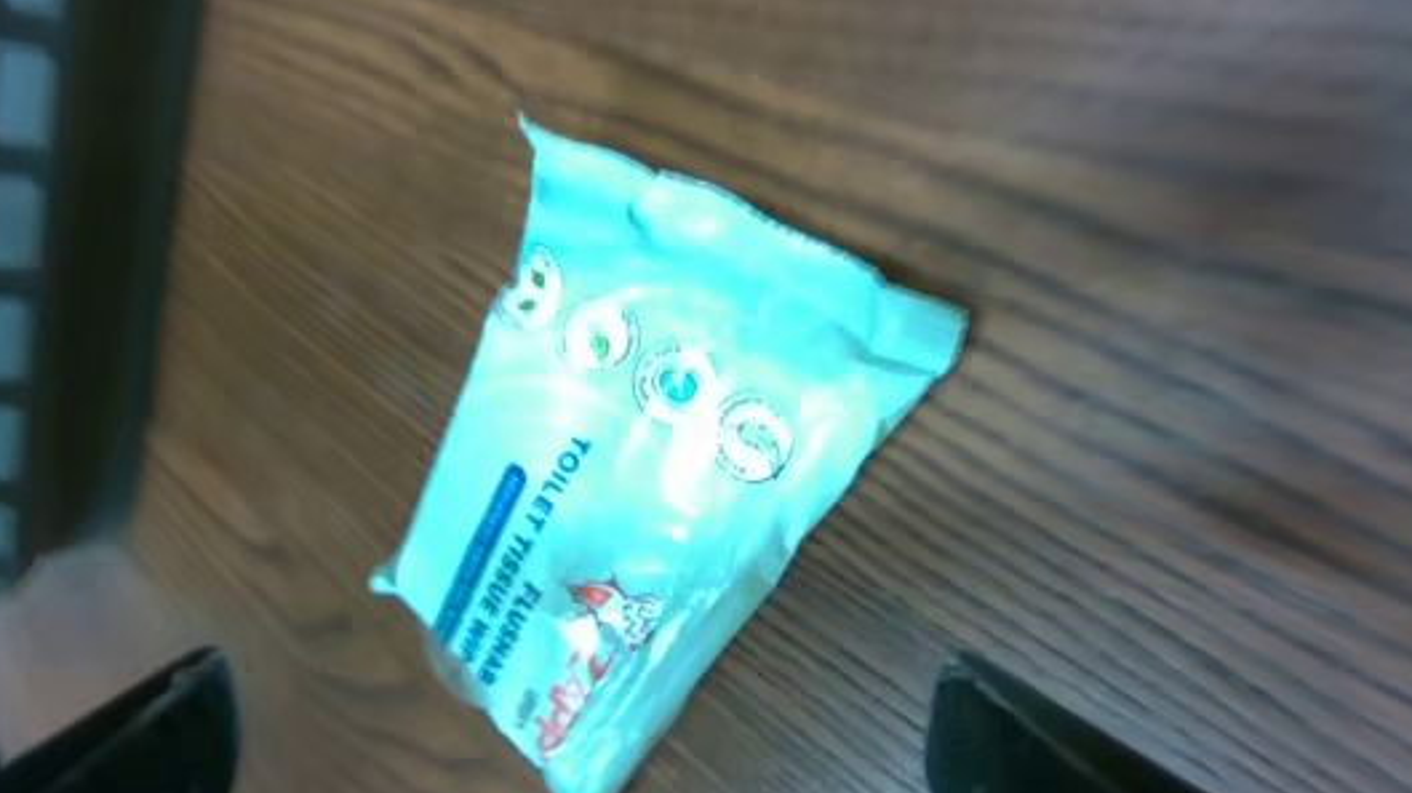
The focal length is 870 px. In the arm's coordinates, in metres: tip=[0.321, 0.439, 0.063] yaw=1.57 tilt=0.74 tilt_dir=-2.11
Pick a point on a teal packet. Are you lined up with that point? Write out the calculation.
Teal packet: pixel (708, 356)
Spot straight below the gripper: (838, 556)
Gap right in the image ≈ -0.015 m
Gap up in the image ≈ 0.035 m
Image right, in the arm's axes = (cos(yaw), sin(yaw)) = (cos(1.57), sin(1.57)) = (0.001, 1.000)
Image up, in the arm's axes = (-sin(yaw), cos(yaw)) = (-1.000, 0.001)
Move = gap right × image right + gap up × image up = -0.015 × (0.001, 1.000) + 0.035 × (-1.000, 0.001) = (-0.035, -0.015) m
New position = tip + move = (0.321, 0.439) + (-0.035, -0.015) = (0.286, 0.424) m
Length of the move = √((-0.035)² + (-0.015)²) = 0.038 m
Lined up (within 0.02 m)? 0.038 ≥ 0.02, so no
